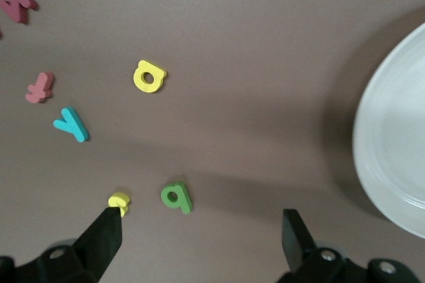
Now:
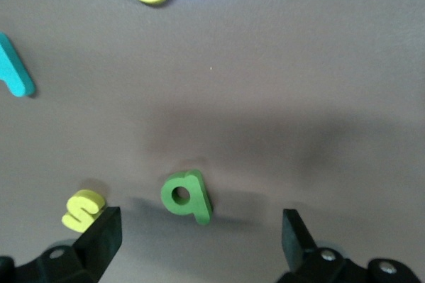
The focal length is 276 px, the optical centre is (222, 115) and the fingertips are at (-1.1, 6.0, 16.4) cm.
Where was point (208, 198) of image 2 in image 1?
[189, 198]
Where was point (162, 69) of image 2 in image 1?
[158, 125]
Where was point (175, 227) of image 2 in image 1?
[170, 214]
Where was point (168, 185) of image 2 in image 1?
[165, 191]
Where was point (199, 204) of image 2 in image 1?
[183, 202]
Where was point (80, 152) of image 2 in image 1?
[114, 171]
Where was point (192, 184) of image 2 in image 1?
[178, 190]
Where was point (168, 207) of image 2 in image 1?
[165, 203]
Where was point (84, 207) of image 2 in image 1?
[118, 202]
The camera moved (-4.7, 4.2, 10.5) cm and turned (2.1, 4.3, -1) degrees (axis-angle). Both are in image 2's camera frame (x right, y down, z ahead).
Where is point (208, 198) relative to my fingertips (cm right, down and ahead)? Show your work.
Same point in image 1: (189, 198)
Lens distortion: small
Without the rotation = (189, 198) rotated by (-2.1, -4.3, 1) degrees = (166, 209)
Shift in x = 166 - 208 = -42 px
Pixels from centre = 166 - 222 = -56 px
Depth = (focal length × move right - pixels from centre × move ahead) / shift = (276 × (-4.7) - (-56) × 10.5) / (-42) = (-1297.2 - (-588)) / (-42) = -709.2 / (-42) = 16.9 cm
Right of the camera = (x - centre x) × depth / focal length = (208 - 222) × 16.9 / 276 = -0.9 cm
Down from the camera = (y - centre y) × depth / focal length = (198 - 115) × 16.9 / 276 = 5.1 cm
From the fingertips = (right, down, depth) - fingertips = (-0.9, 5.1, 16.9) - (-1.1, 6.0, 16.4) = (0.2, -0.9, 0.5) cm
Between the fingers? maybe
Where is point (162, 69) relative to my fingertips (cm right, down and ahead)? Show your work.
Same point in image 1: (158, 125)
Lens distortion: small
Without the rotation = (158, 125) rotated by (-2.1, -4.3, 1) degrees = (135, 134)
Shift in y = 134 - 69 = 65 px
Pixels from centre = 134 - 115 = 19 px
Depth = (focal length × move down - pixels from centre × move ahead) / shift = (276 × 4.2 - 19 × 10.5) / 65 = (1159.2 - 199.5) / 65 = 959.7 / 65 = 14.8 cm
Right of the camera = (x - centre x) × depth / focal length = (162 - 222) × 14.8 / 276 = -3.2 cm
Down from the camera = (y - centre y) × depth / focal length = (69 - 115) × 14.8 / 276 = -2.5 cm
From the fingertips = (right, down, depth) - fingertips = (-3.2, -2.5, 14.8) - (-1.1, 6.0, 16.4) = (-2.1, -8.5, -1.6) cm
Between the fingers? no
